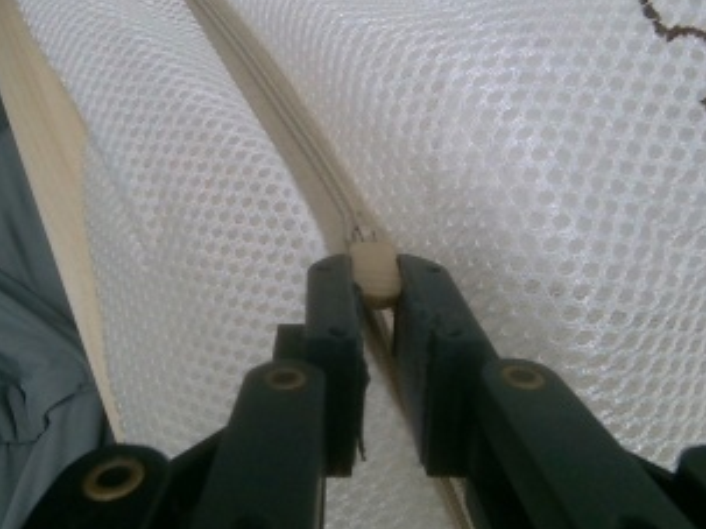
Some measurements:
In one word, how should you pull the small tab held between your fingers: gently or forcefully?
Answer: Gently
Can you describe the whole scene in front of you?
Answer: My two dark gripper fingers are holding a small beige pull on a zipper that runs through white mesh fabric. The mesh lies over a light wood-coloured surface, with dark grey-blue fabric off to the left. Part of a brown line or trim shows at the top right.
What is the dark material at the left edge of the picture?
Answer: It is a piece of dark grey-blue fabric with some folds in it.
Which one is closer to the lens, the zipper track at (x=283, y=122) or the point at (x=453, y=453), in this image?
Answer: the point at (x=453, y=453)
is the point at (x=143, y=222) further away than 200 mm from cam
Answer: no
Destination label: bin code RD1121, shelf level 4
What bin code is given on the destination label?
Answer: The bin code is RD1121.
